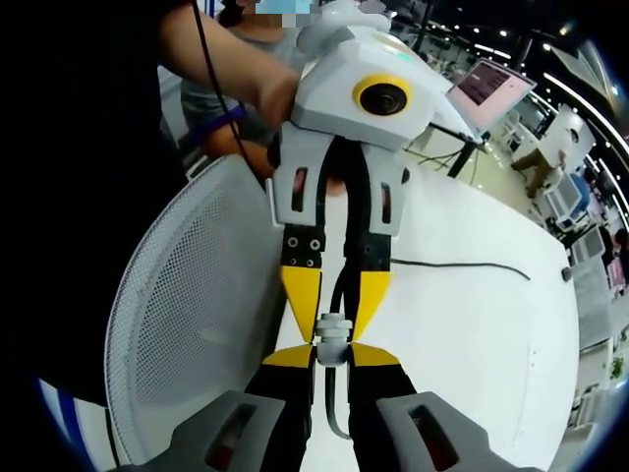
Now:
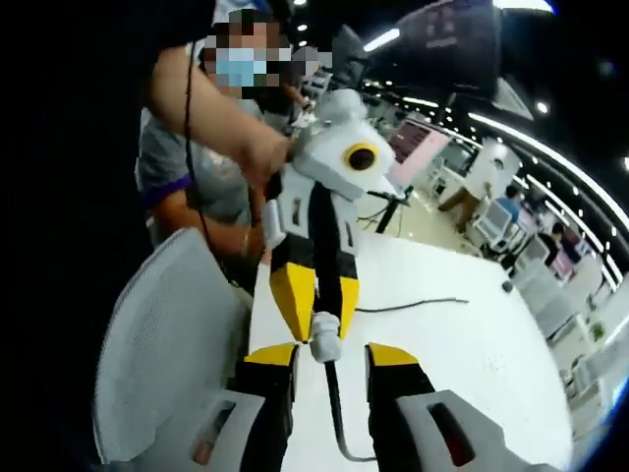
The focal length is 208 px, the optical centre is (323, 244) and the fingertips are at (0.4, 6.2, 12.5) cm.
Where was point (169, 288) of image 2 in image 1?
[194, 234]
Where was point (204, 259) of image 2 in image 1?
[242, 188]
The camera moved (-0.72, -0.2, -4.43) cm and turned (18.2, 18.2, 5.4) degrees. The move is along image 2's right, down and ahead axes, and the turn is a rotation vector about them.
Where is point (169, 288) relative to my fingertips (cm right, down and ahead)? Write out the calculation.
Same point in image 1: (194, 234)
Lens distortion: too large to triangulate
Depth by eye ~ 19.6 cm
Right of the camera ~ -18.6 cm
Down from the camera ~ 5.3 cm
From the fingertips = (right, down, depth) - fingertips = (-18.6, 5.3, 19.6) - (0.4, 6.2, 12.5) = (-19.0, -0.9, 7.1) cm
Between the fingers? no
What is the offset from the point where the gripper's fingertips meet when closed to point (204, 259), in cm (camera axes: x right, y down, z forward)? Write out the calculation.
Same point in image 1: (242, 188)
Lens distortion: too large to triangulate
Depth by eye ~ 26.5 cm
Right of the camera ~ -17.2 cm
Down from the camera ~ 2.1 cm
From the fingertips = (right, down, depth) - fingertips = (-17.2, 2.1, 26.5) - (0.4, 6.2, 12.5) = (-17.6, -4.1, 14.0) cm
Between the fingers? no
